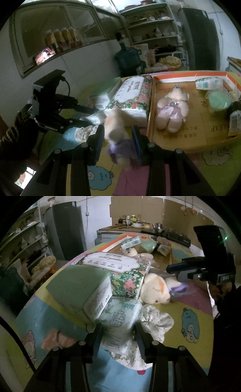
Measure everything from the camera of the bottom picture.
Depth to the long floral tissue pack at [120, 267], please. A rough figure will do. Write numbers in words.

Thirteen centimetres

How far is the crumpled floral cloth at [155, 321] from the colourful cartoon mat at [193, 301]? A rough figure will do. Write numbers in words.

Thirteen centimetres

What's the z-distance of the pale green tissue pack at [119, 321] from the camera? A rough figure will do. Write numbers in words.

Eleven centimetres

What's the range from the camera to the colourful cartoon mat at [193, 301]? A rough figure will do. Write numbers in words.

Seventeen centimetres

the depth at the crumpled floral cloth at [155, 321]? A rough figure will do. Write numbers in words.

Twelve centimetres

The long floral tissue pack at [120, 267] to the green box at [78, 286], how far? A rough figure will do. Write numbers in words.

Seven centimetres

Nearer to camera: the green box at [78, 286], or the spot at [81, 237]?

The green box at [78, 286]

